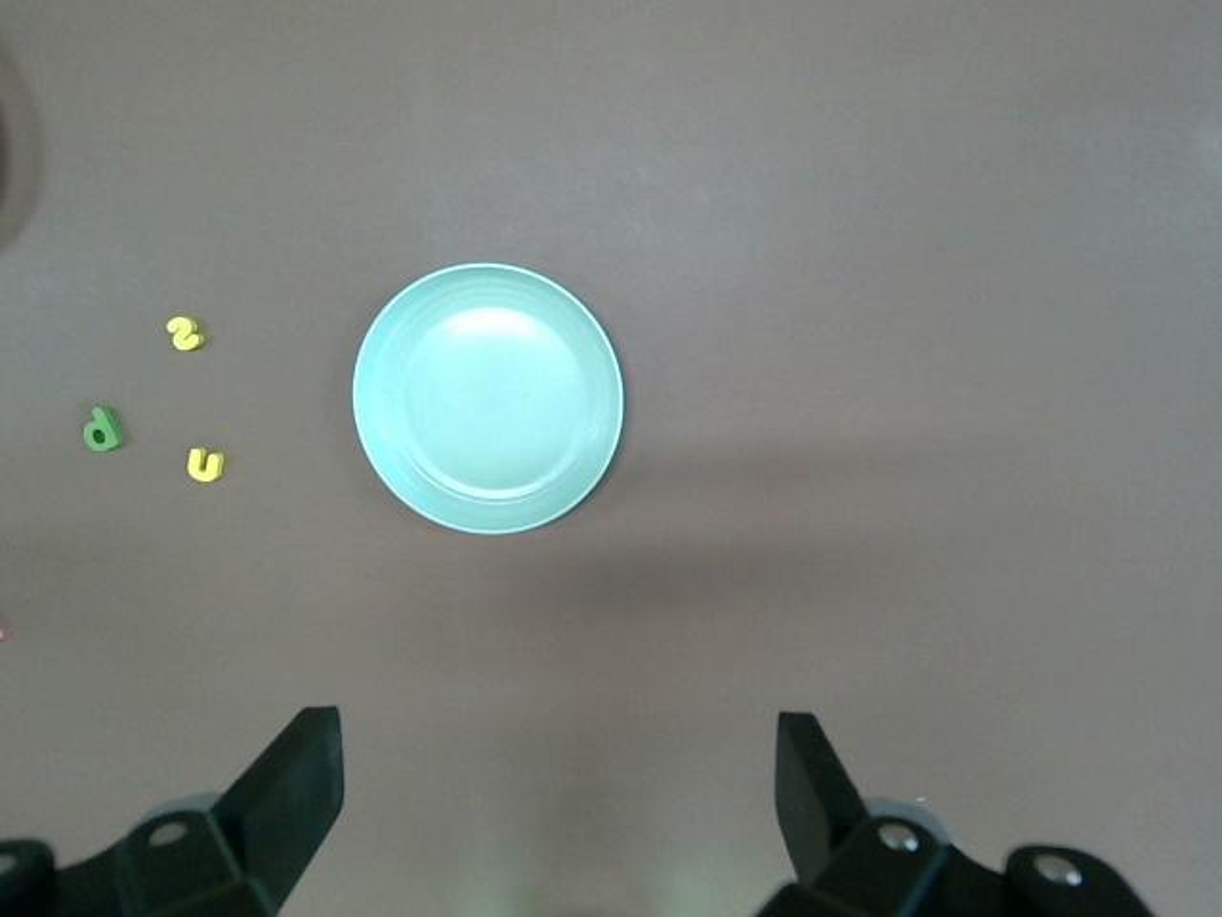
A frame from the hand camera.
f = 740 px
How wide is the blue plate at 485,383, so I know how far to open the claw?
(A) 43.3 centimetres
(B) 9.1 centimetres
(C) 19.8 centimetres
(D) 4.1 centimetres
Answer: C
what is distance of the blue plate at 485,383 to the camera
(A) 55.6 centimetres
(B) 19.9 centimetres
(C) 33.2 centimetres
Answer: A
